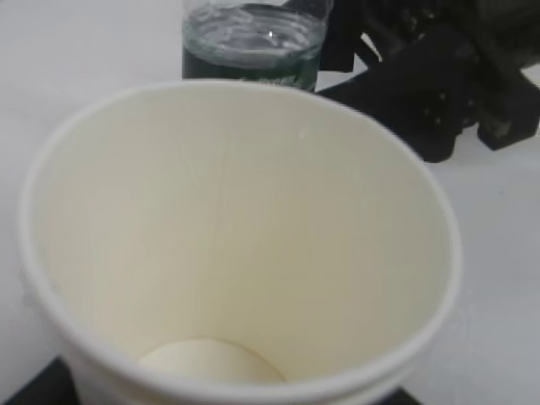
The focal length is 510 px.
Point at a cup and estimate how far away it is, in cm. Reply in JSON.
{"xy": [241, 251], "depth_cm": 14.1}
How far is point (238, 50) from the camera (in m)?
0.204
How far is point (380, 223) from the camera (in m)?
0.103
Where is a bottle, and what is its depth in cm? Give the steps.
Pixel: (264, 41)
Edge pixels: (183, 45), (322, 45)
Apparent size = 322 - 183 = 139 px
Physical size ≈ 5.6 cm
Depth = focal length * physical size / apparent size = 510 * 5.6 / 139 = 20.5 cm
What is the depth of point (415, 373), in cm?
18.4
